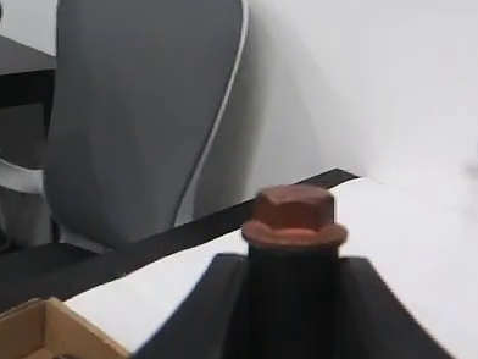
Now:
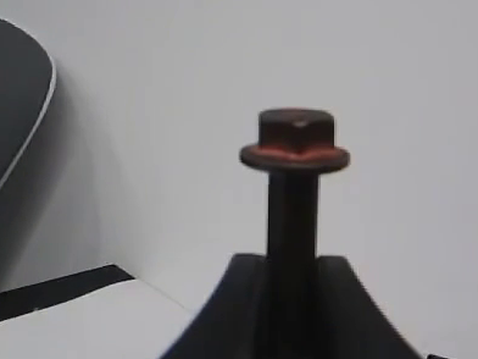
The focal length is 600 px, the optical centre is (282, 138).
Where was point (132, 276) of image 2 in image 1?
[356, 175]
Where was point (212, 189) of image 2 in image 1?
[423, 75]
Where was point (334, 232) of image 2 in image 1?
out of view
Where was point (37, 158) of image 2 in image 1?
[244, 86]
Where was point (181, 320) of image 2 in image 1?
[414, 210]
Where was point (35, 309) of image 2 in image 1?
hidden
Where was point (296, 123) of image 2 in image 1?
moved
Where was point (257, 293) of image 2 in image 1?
on the gripper
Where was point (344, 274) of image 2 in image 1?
on the gripper
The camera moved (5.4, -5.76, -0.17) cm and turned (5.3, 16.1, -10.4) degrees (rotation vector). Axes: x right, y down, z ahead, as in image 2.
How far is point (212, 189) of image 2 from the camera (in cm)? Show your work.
In image 1: (423, 75)
Lens distortion: small
With the camera's turn undone = (423, 75) rotated by (-5.3, -16.1, 10.4) degrees = (256, 142)
Disparity in y = 142 - 189 = -47 px
Pixels from centre = 142 - 138 = 4 px
Depth = (focal length * move down - pixels from centre * move ahead) / disparity = (600 * (-5.76) - 4 * (-0.17)) / (-47) = (-3456 - (-0.68)) / (-47) = -3455.32 / (-47) = 73.5 cm
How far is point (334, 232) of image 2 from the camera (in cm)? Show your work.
In image 1: out of view, so can't triangulate
Depth: about 66.1 cm
